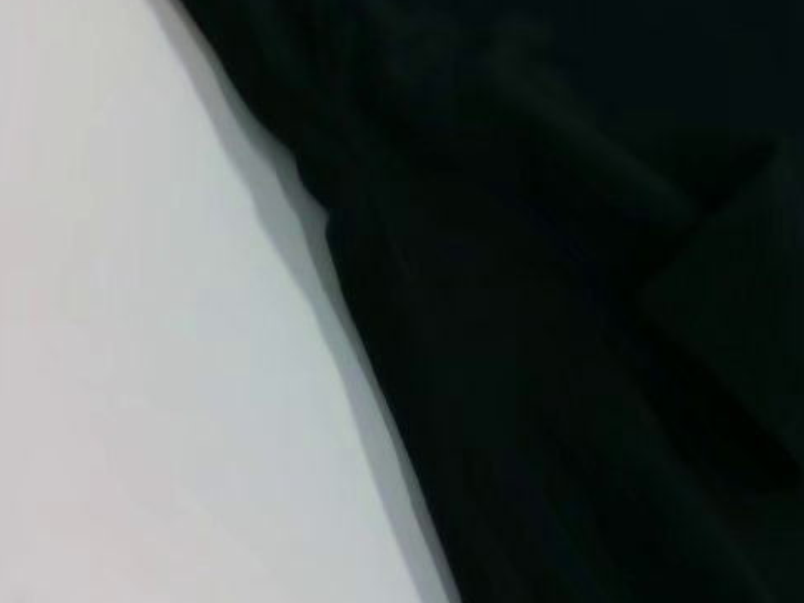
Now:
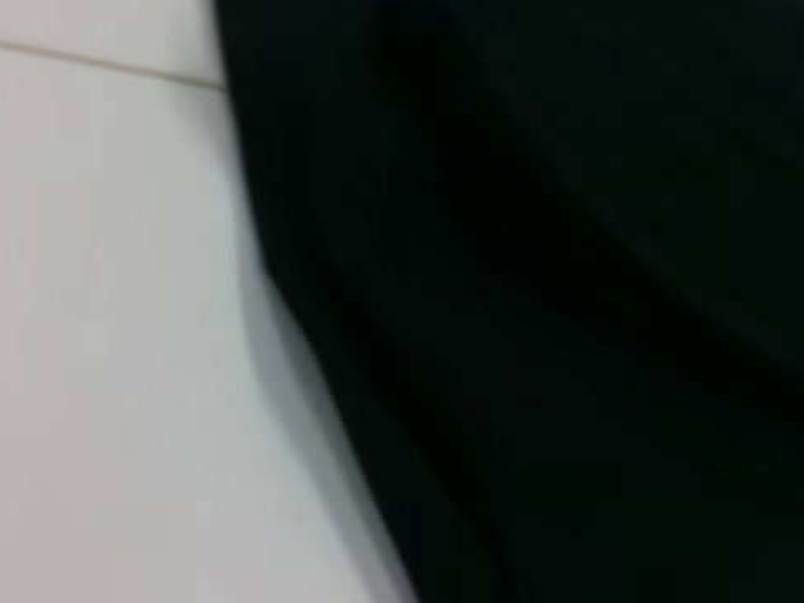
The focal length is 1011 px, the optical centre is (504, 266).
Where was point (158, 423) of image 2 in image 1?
[107, 10]
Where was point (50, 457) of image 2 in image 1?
[26, 33]
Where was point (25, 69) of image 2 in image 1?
out of view
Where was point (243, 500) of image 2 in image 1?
[191, 66]
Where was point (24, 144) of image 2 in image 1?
out of view
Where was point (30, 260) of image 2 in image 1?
out of view
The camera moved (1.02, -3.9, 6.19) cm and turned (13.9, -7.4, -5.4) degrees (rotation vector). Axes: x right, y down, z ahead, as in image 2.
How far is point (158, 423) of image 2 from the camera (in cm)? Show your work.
Match in image 1: (107, 10)
Lens distortion: small
With the camera's turn undone = (107, 10) rotated by (-13.9, 7.4, 5.4) degrees = (275, 238)
Disparity in y = 238 - 423 = -185 px
Pixels from centre = 238 - 266 = -28 px
Depth = (focal length · move down - pixels from centre · move ahead) / disparity = (1011 · (-3.9) - (-28) · 6.19) / (-185) = (-3942.9 - (-173.32)) / (-185) = -3769.58 / (-185) = 20.4 cm
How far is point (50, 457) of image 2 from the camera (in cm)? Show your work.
Match in image 1: (26, 33)
Lens distortion: small
With the camera's turn undone = (26, 33) rotated by (-13.9, 7.4, 5.4) degrees = (200, 253)
Disparity in y = 253 - 457 = -204 px
Pixels from centre = 253 - 266 = -13 px
Depth = (focal length · move down - pixels from centre · move ahead) / disparity = (1011 · (-3.9) - (-13) · 6.19) / (-204) = (-3942.9 - (-80.47)) / (-204) = -3862.43 / (-204) = 18.9 cm
